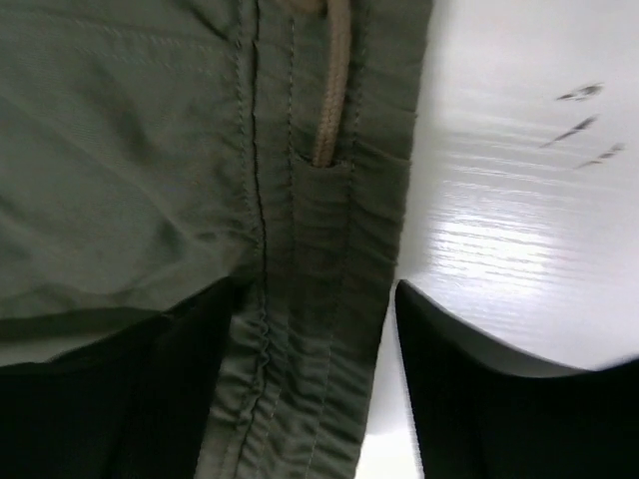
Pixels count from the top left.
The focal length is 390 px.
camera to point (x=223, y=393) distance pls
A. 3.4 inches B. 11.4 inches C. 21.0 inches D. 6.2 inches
D. 6.2 inches

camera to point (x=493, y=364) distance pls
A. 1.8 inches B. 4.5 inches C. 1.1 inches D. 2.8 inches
D. 2.8 inches

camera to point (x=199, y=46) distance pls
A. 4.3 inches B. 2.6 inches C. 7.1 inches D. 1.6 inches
A. 4.3 inches

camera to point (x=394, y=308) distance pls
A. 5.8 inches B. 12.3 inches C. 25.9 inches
A. 5.8 inches

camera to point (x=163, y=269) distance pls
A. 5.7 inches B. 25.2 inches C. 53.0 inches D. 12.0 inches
A. 5.7 inches

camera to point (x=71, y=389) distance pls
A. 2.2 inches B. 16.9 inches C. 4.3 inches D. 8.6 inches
A. 2.2 inches

